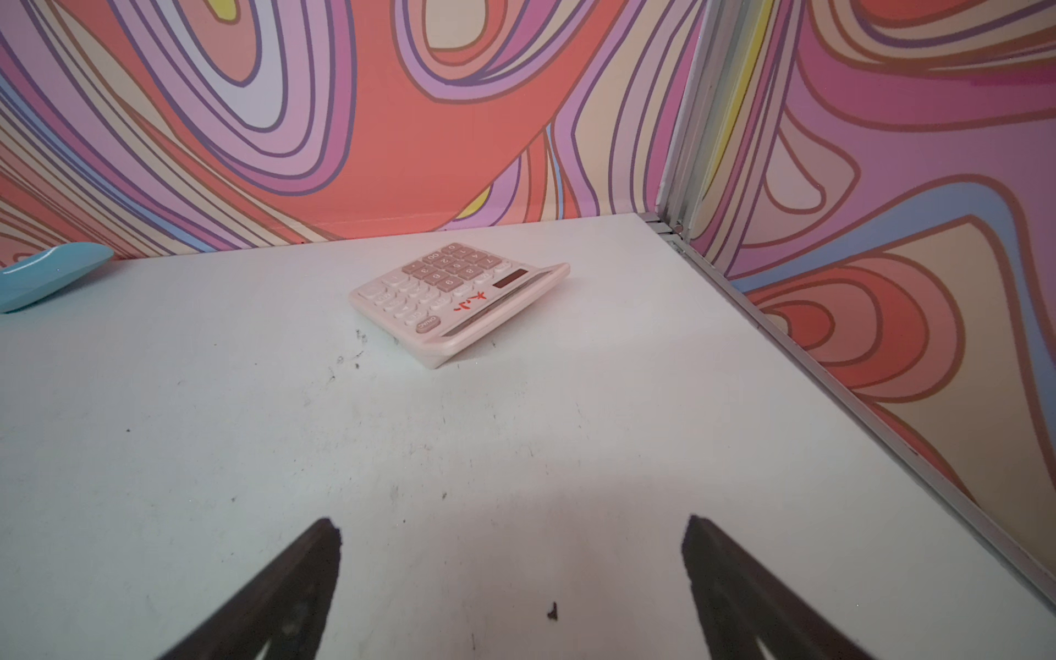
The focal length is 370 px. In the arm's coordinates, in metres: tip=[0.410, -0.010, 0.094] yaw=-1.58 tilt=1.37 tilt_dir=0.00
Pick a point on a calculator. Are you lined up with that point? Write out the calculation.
Calculator: at (457, 297)
Where the gripper would land if it went straight down: (504, 642)
Error right in the picture ≈ -0.035 m
Error up in the picture ≈ 0.184 m
Picture right, in the arm's axes = (cos(yaw), sin(yaw)) = (cos(-1.58), sin(-1.58)) = (-0.009, -1.000)
Picture up, in the arm's axes = (-sin(yaw), cos(yaw)) = (1.000, -0.009)
Move = error right × picture right + error up × picture up = -0.035 × (-0.009, -1.000) + 0.184 × (1.000, -0.009) = (0.184, 0.033) m
Goal = tip + move = (0.410, -0.010) + (0.184, 0.033) = (0.594, 0.023) m
Distance to move = √(0.184² + 0.033²) = 0.187 m
Lined up (within 0.02 m)? 0.187 ≥ 0.02, so no
